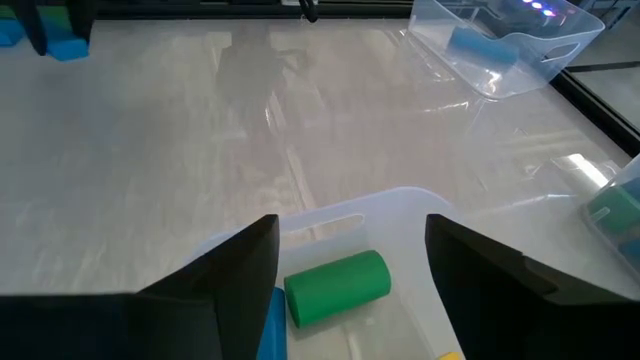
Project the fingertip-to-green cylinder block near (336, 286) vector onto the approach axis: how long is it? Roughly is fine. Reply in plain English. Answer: Estimated 6 centimeters.
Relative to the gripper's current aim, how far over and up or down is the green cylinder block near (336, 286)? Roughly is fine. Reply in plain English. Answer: 0 centimeters to the left and 7 centimeters down to line up with the green cylinder block near (336, 286).
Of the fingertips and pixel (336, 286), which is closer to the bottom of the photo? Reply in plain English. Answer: Pixel (336, 286) is closer to the bottom edge than the fingertips.
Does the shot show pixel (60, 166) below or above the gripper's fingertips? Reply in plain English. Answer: In the shot, pixel (60, 166) is above the gripper's fingertips.
